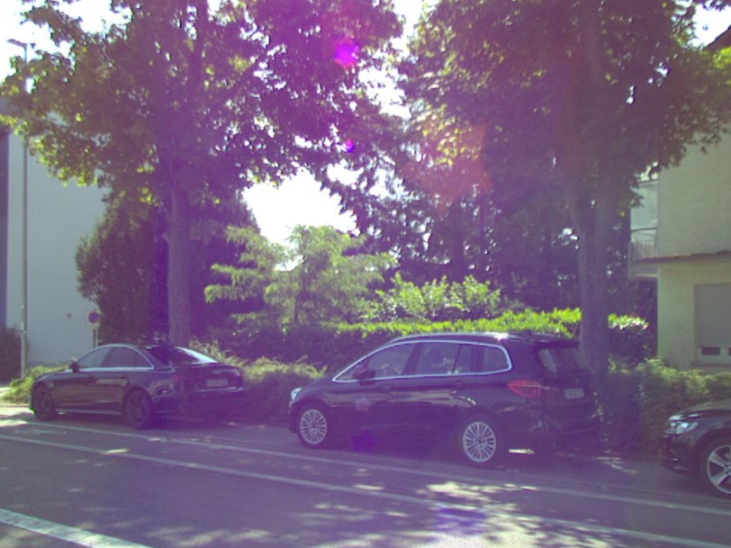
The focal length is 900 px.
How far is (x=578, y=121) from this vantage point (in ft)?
41.0

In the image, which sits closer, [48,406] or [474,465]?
[474,465]

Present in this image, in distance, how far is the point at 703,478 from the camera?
30.3 ft

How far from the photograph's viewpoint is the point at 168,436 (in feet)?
47.5

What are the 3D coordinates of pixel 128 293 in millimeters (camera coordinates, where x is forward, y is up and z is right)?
(25527, -554, -6769)

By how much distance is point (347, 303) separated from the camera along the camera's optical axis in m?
24.0

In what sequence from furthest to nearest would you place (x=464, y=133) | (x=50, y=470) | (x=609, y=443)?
(x=464, y=133) → (x=609, y=443) → (x=50, y=470)

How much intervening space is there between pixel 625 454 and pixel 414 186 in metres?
25.3

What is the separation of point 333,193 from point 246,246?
10.9 metres

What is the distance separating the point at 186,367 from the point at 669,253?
37.8 ft

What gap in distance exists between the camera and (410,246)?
38924 millimetres

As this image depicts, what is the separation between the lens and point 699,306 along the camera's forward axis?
20.2m

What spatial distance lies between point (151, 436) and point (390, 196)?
85.5 ft

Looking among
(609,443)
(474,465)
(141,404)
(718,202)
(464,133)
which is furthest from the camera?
(718,202)

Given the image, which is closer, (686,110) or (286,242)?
(686,110)

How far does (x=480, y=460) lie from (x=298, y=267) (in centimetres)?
1388

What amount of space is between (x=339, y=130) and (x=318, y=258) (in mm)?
3693

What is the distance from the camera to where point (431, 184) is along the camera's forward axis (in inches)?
1369

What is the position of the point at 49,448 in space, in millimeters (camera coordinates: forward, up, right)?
(12273, -2353, -4384)

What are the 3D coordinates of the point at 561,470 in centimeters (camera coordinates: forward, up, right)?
(1091, -233, 239)

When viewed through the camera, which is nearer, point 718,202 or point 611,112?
point 611,112

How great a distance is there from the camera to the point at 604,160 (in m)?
13.0

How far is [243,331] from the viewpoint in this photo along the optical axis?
76.8 feet
